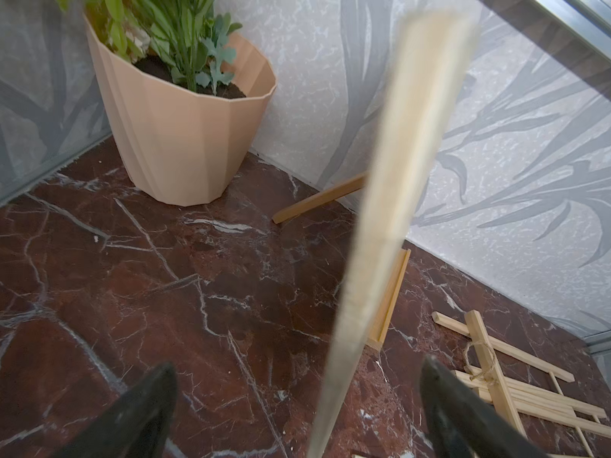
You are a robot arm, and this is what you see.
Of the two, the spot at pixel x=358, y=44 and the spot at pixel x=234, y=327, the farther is the spot at pixel x=358, y=44.
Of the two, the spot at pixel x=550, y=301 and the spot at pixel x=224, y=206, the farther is the spot at pixel x=550, y=301.
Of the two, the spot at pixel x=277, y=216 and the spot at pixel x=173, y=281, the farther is the spot at pixel x=277, y=216.
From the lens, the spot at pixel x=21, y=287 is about 0.244 m away.
